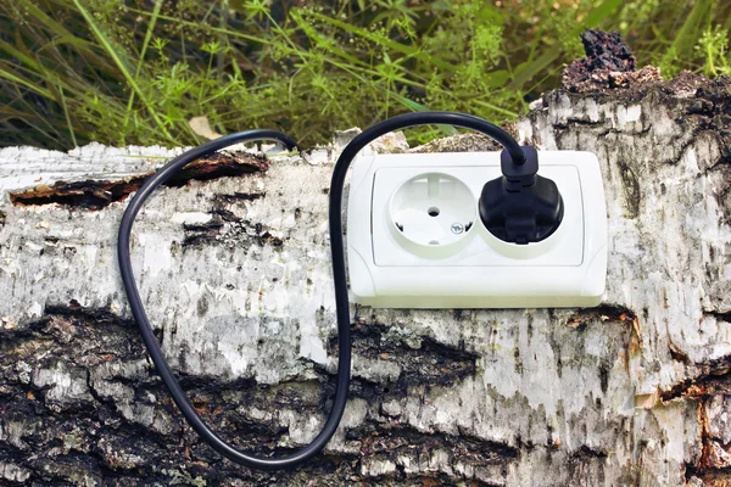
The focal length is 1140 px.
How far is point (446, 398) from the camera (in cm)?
55.8
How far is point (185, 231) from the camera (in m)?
0.588
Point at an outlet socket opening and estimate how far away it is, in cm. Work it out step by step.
Pixel: (433, 210)
Edge pixels: (390, 211), (475, 210)
Apparent span = sqrt((475 - 390)^2 + (211 - 210)^2) = 85 px
Physical span ≈ 4.3 cm
Depth = focal length * physical span / apparent span = 1140 * 4.3 / 85 = 57.7 cm
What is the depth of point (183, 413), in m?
0.550
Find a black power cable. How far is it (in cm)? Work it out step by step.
Pixel: (336, 269)
Edge pixels: (179, 408), (420, 112)
Apparent span = sqrt((420 - 179)^2 + (408 - 112)^2) = 382 px
Physical span ≈ 18.4 cm
Depth = focal length * physical span / apparent span = 1140 * 18.4 / 382 = 54.9 cm
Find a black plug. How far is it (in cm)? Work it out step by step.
Pixel: (520, 201)
Edge pixels: (522, 147), (524, 244)
Apparent span = sqrt((524 - 522)^2 + (244 - 147)^2) = 97 px
Physical span ≈ 4.6 cm
Depth = focal length * physical span / apparent span = 1140 * 4.6 / 97 = 54.1 cm
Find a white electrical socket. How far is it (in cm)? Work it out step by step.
Pixel: (455, 241)
Edge pixels: (347, 229), (606, 244)
Apparent span = sqrt((606 - 347)^2 + (244 - 229)^2) = 259 px
Physical span ≈ 12.7 cm
Depth = focal length * physical span / apparent span = 1140 * 12.7 / 259 = 55.9 cm
